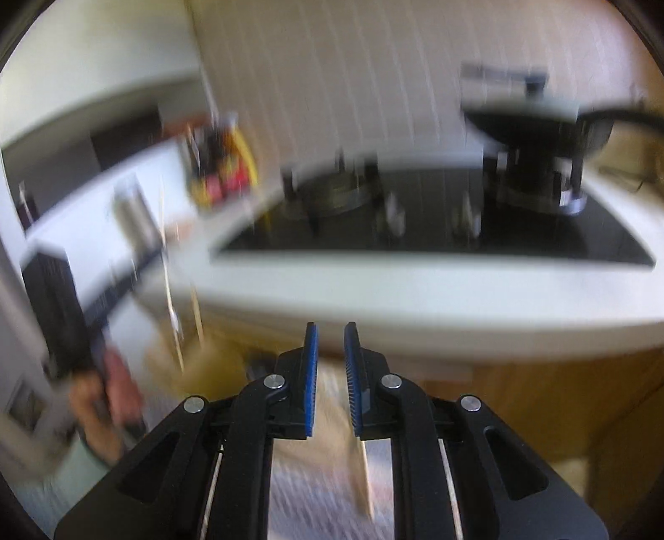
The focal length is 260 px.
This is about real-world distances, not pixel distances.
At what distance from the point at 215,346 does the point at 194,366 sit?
0.099 feet

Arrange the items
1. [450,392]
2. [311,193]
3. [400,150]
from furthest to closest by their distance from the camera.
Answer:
[400,150], [311,193], [450,392]

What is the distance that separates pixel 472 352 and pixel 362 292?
0.422ft

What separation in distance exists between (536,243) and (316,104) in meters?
0.691

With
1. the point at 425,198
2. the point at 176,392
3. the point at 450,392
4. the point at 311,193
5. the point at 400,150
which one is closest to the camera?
the point at 176,392

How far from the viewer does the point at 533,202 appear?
30.4cm

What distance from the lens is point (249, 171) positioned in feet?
2.669

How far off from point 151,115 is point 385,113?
99.3 centimetres

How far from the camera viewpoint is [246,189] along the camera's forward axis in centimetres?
79.6

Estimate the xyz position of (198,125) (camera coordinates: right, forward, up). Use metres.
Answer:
(-0.475, 0.725, 0.514)

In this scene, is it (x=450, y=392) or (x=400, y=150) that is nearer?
(x=450, y=392)

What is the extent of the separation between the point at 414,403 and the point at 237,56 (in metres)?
0.993

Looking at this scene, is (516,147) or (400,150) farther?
(400,150)

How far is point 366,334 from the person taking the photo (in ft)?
0.812

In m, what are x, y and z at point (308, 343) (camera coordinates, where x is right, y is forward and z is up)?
(-0.009, 0.101, -0.030)

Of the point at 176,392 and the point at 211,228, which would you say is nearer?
the point at 176,392

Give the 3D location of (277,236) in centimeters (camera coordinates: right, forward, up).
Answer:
(-9.0, 42.3, 5.7)

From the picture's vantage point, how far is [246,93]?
69.3 centimetres

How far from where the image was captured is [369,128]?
0.660 m

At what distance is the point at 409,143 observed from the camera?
2.121 feet

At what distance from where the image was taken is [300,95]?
2.149 feet

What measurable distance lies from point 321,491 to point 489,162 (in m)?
0.540

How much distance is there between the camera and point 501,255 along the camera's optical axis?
24.6 centimetres
